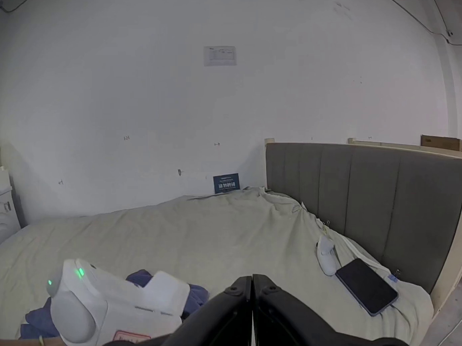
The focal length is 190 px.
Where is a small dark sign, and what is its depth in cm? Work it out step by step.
Position in the image: (227, 182)
Endpoints: (214, 185), (239, 181)
Apparent size = sqrt((239 - 214)**2 + (185 - 181)**2) = 25 px
Real size ~ 17.5 cm
Distance = focal length * real size / apparent size = 190 * 17.5 / 25 = 133.0 cm
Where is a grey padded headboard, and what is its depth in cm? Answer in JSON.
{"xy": [392, 200], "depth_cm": 36.4}
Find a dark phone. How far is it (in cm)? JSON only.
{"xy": [361, 280], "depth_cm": 37.4}
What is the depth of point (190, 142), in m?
1.17
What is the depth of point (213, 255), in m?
0.55
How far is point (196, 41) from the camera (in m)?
0.98
